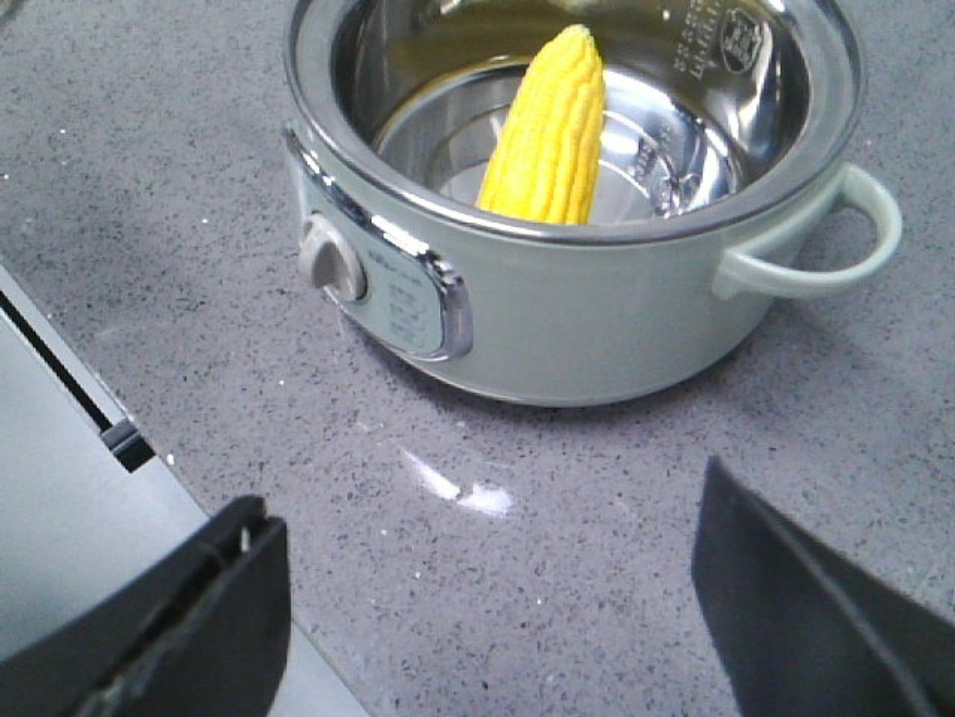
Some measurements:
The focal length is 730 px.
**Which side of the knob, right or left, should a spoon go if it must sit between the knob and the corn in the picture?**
right

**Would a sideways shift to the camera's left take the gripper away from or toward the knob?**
toward

